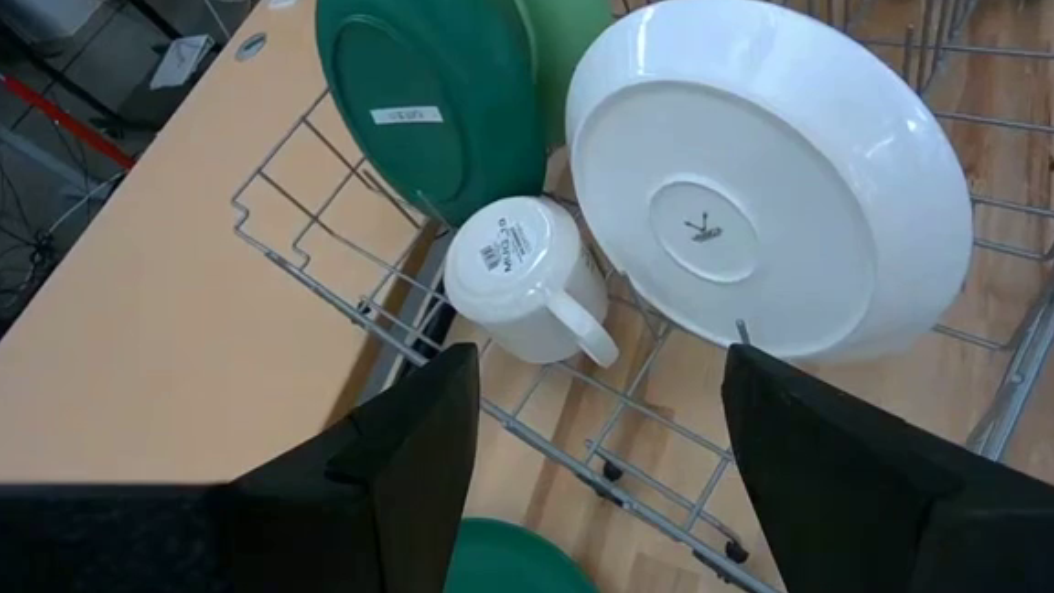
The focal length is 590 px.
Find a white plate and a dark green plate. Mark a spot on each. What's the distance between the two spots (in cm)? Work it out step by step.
White plate: at (773, 193), depth ≈ 27.4 cm
Dark green plate: at (419, 26), depth ≈ 38.9 cm
Offset in the image plane ≈ 22.4 cm
Depth offset = 38.9 − 27.4 = 11.5 cm
Total distance = √(offset in the image plane² + depth offset²) = √(22.4² + 11.5²) = 25.2 cm
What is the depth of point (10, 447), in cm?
75.2
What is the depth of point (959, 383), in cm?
37.9
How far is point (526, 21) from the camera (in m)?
0.397
